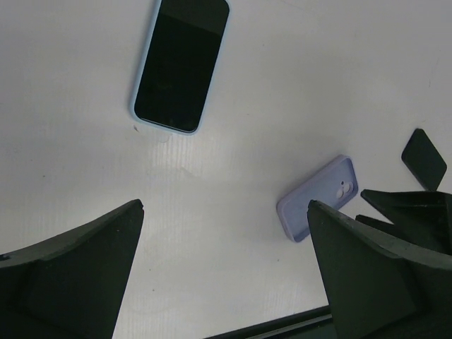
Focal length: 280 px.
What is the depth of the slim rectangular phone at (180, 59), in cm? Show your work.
Real size: about 7.0 cm
Edges: (145, 50), (213, 69)
Size in the image = sqrt((213 - 145)^2 + (69 - 50)^2) = 71 px
Distance from the camera = focal length * real size / size in the image = 280 * 7.0 / 71 = 27.6 cm
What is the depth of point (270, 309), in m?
0.421
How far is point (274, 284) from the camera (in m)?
0.415
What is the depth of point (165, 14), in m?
0.265
